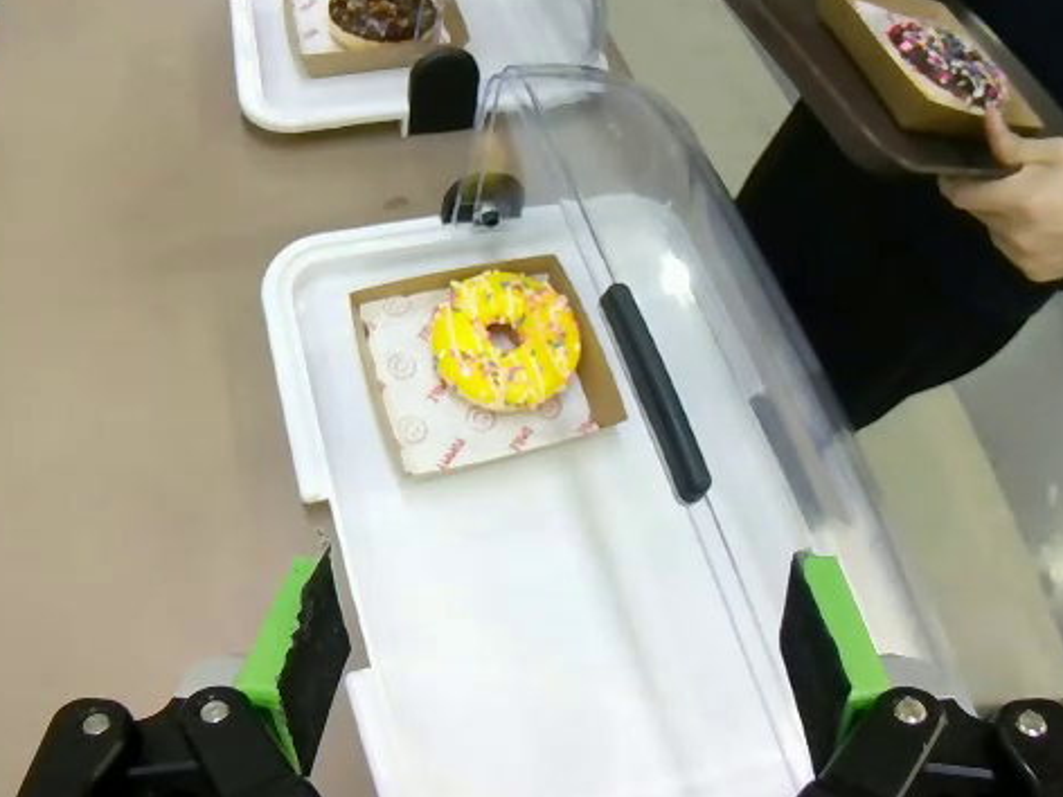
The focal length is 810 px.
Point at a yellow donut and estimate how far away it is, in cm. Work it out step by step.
Location: (492, 377)
Opposite edges: (431, 339), (579, 339)
Size in pixels = 579 − 431 = 148 px
Actual size ≈ 9.3 cm
Depth = focal length × actual size / size in pixels = 810 × 9.3 / 148 = 50.9 cm
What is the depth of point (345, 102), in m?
0.618
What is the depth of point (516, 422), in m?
0.499
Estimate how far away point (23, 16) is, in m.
0.623
